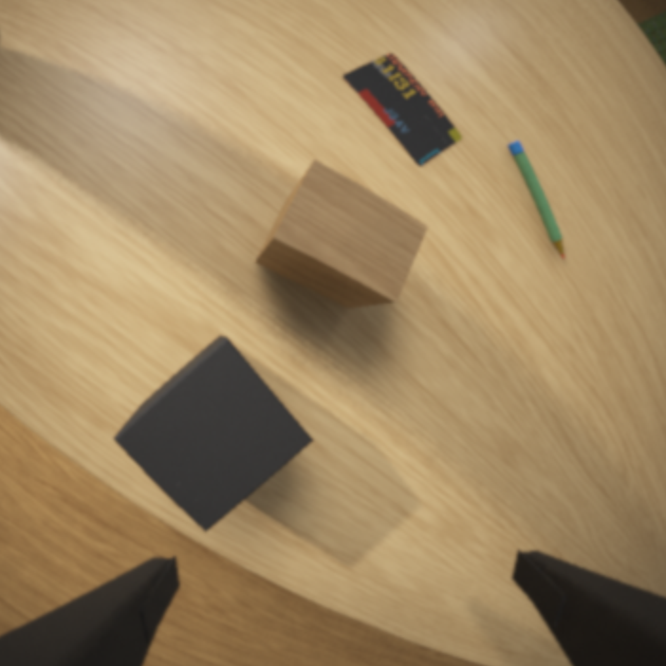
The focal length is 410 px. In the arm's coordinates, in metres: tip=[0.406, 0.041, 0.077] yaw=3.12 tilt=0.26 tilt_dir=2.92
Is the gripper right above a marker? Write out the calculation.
Marker: at (537, 194)
Spot straight below the gripper: (278, 459)
Gap right in the image ~ 0.215 m
Gap up in the image ~ 0.171 m
Image right, in the arm's axes = (cos(yaw), sin(yaw)) = (cos(3.12), sin(3.12)) = (-1.000, 0.022)
Image up, in the arm's axes = (-sin(yaw), cos(yaw)) = (-0.022, -1.000)
Move = gap right * image right + gap up * image up = 0.215 * (-1.000, 0.022) + 0.171 * (-0.022, -1.000) = (-0.219, -0.166) m
Goal = tip + move = (0.406, 0.041) + (-0.219, -0.166) = (0.187, -0.125) m
Length of the move = sqrt((-0.219)**2 + (-0.166)**2) = 0.275 m
Lined up (within 0.02 m)? 0.275 >= 0.02, so no
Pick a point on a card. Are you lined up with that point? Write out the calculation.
Card: at (405, 107)
Spot straight below the gripper: (278, 459)
Gap right in the image ~ 0.099 m
Gap up in the image ~ 0.217 m
Image right, in the arm's axes = (cos(yaw), sin(yaw)) = (cos(3.12), sin(3.12)) = (-1.000, 0.022)
Image up, in the arm's axes = (-sin(yaw), cos(yaw)) = (-0.022, -1.000)
Move = gap right * image right + gap up * image up = 0.099 * (-1.000, 0.022) + 0.217 * (-0.022, -1.000) = (-0.104, -0.215) m
Goal = tip + move = (0.406, 0.041) + (-0.104, -0.215) = (0.302, -0.174) m
Length of the move = sqrt((-0.104)**2 + (-0.215)**2) = 0.239 m
Lined up (within 0.02 m)? 0.239 >= 0.02, so no
